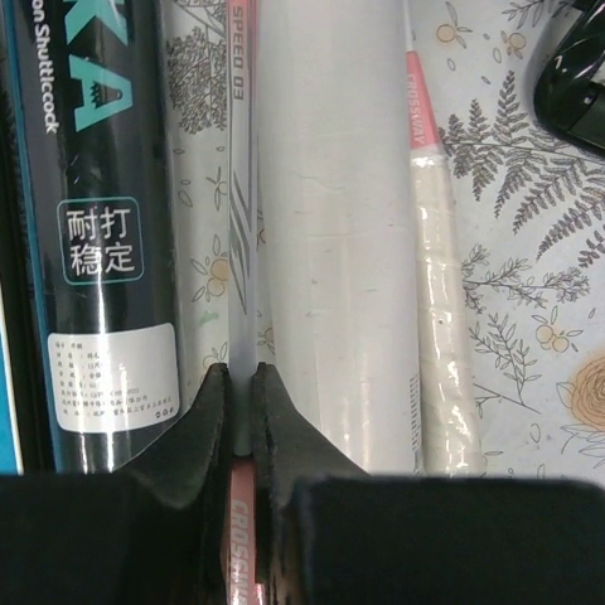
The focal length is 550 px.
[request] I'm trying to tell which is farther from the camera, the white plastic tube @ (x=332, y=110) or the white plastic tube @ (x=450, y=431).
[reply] the white plastic tube @ (x=450, y=431)
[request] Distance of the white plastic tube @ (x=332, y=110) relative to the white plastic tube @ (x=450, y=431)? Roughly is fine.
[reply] Straight line: 0.17 m.
